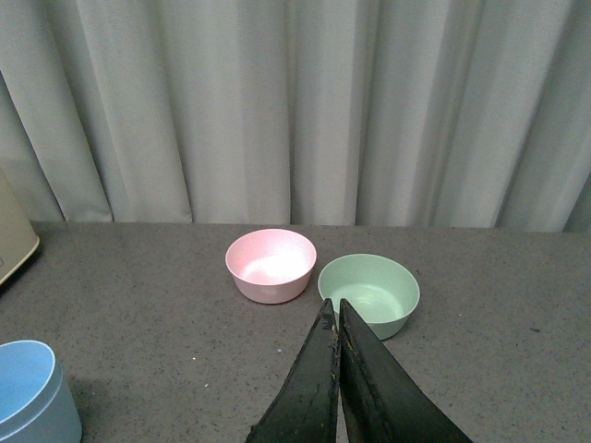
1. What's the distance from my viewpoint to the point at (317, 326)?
86 millimeters
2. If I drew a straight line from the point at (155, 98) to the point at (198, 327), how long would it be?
324 millimeters
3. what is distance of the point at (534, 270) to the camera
532 millimeters
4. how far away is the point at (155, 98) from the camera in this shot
520 millimeters
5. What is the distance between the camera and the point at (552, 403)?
358 millimeters
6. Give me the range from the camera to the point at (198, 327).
443 millimeters
